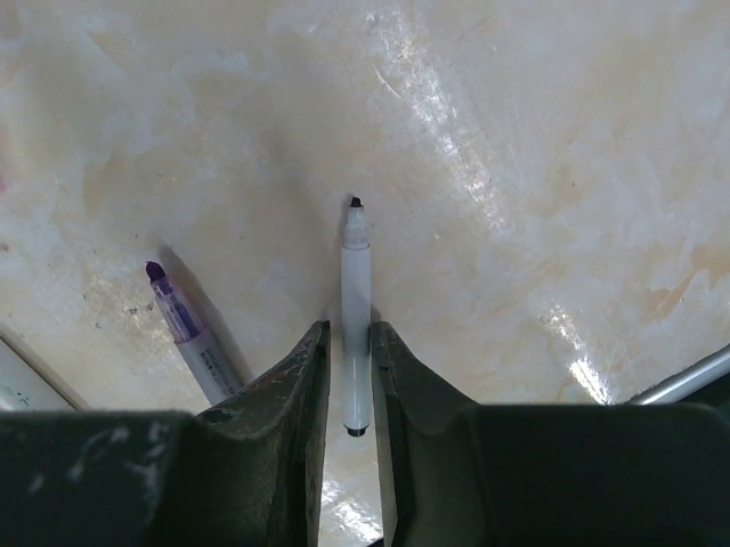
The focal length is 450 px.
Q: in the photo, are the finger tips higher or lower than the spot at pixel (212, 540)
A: higher
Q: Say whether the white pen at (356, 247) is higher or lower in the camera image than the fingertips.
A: higher
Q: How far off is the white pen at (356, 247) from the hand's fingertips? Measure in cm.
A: 3.1 centimeters
